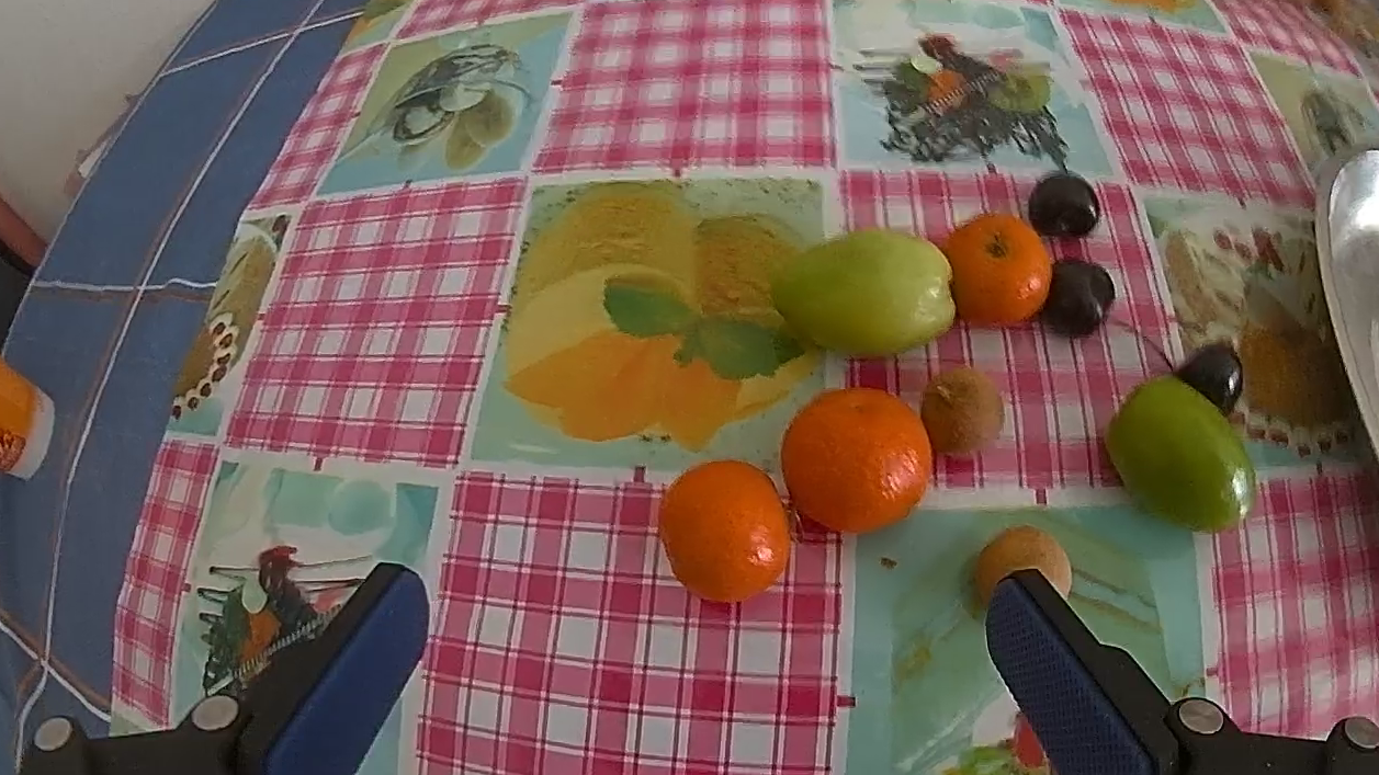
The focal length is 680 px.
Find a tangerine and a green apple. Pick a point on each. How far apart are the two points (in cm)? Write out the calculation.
Tangerine: pixel (857, 458), depth: about 16.0 cm
Green apple: pixel (869, 289), depth: about 18.1 cm
Gap across the image: about 4.4 cm
Depth gap = 18.1 - 16.0 = 2.1 cm
Total distance = sqrt(gap across the image^2 + depth gap^2) = sqrt(4.4^2 + 2.1^2) = 4.9 cm
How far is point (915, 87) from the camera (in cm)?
25.8
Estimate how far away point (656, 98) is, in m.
0.27
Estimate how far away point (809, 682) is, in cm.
16.6
